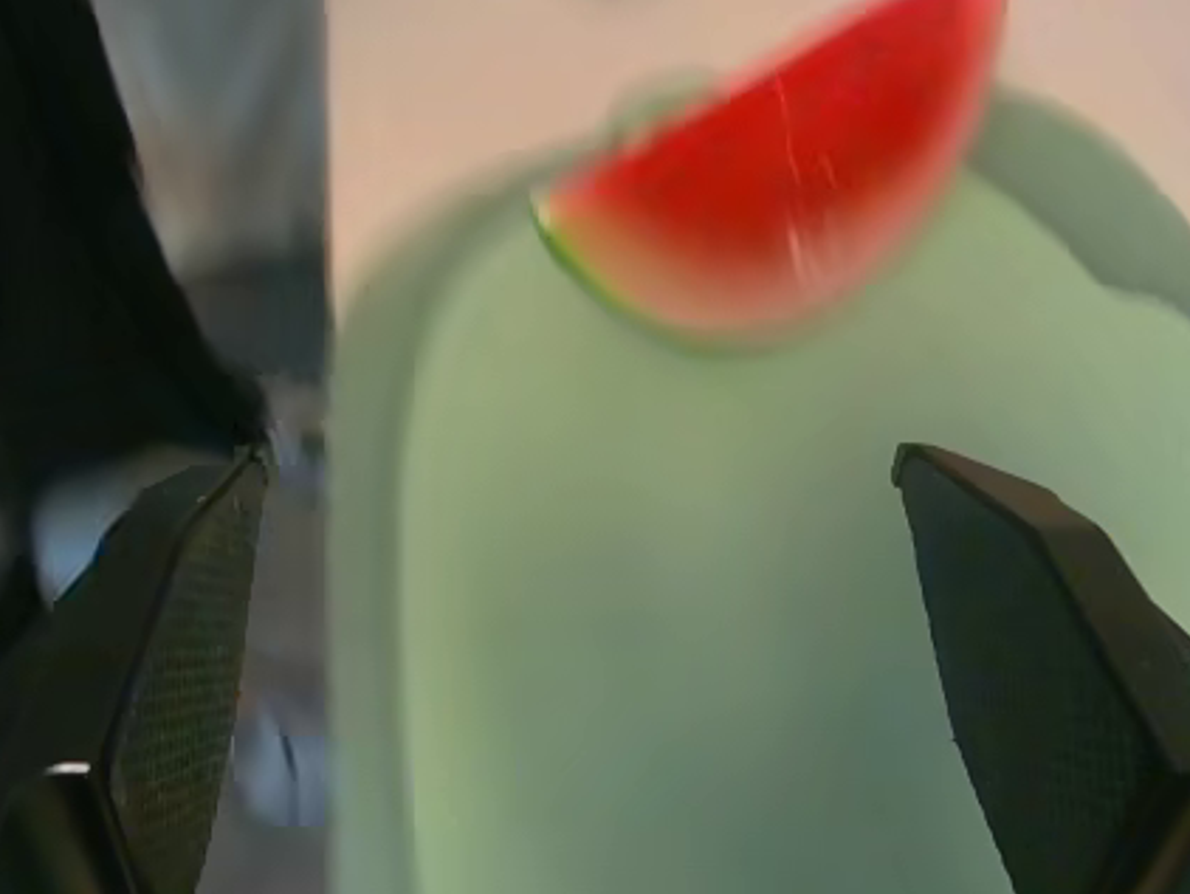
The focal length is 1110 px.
Report the longest visible dimension of the wedge.
approximately 4.3 inches
Camera-to-wedge range?
approximately 9.9 inches
